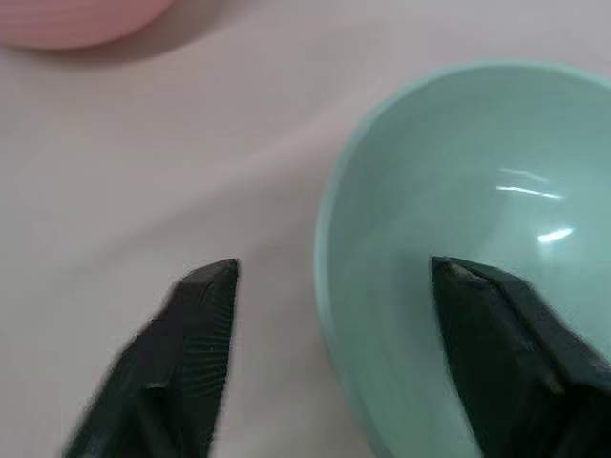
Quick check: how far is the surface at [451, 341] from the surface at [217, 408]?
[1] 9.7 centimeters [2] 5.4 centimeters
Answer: 2
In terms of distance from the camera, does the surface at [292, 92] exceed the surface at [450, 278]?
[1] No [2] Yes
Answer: 2
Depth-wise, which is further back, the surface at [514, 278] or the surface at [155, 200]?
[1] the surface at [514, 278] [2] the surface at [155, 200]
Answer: 2
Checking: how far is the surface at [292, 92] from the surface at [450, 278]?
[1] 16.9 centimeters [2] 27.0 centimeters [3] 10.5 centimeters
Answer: 3
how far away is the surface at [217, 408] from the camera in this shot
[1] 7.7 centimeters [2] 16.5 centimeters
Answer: 1
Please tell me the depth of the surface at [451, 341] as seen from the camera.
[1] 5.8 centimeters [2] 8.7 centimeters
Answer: 2
